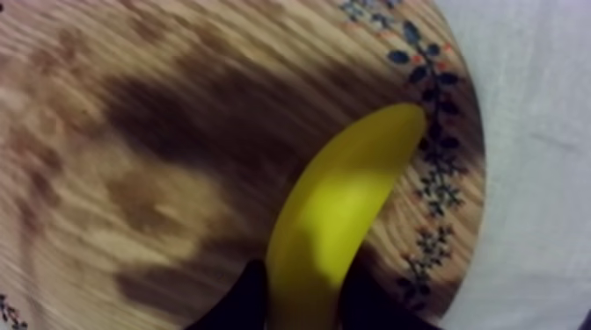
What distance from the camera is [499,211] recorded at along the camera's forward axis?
0.150m

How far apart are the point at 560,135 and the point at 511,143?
0.037 metres

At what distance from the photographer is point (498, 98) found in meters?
0.133

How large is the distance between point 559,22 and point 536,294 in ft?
0.547

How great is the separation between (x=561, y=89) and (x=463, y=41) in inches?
2.67

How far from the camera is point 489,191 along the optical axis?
5.76 inches

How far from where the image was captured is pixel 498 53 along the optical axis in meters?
0.127

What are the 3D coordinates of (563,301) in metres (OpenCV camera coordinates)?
(0.195, 0.097, 0.175)

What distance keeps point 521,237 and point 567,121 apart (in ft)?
0.231

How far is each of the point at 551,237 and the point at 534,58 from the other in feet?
0.348

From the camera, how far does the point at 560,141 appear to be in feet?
0.458

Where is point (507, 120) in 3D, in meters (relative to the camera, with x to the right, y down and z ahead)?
(0.099, -0.022, 0.136)

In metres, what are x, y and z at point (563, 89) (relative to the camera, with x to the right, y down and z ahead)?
(0.139, -0.041, 0.132)

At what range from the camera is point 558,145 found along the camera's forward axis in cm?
14.0

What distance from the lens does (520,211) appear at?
0.151m

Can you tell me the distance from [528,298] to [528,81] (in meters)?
0.140

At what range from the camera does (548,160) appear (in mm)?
142

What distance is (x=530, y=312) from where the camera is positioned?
17.6 centimetres
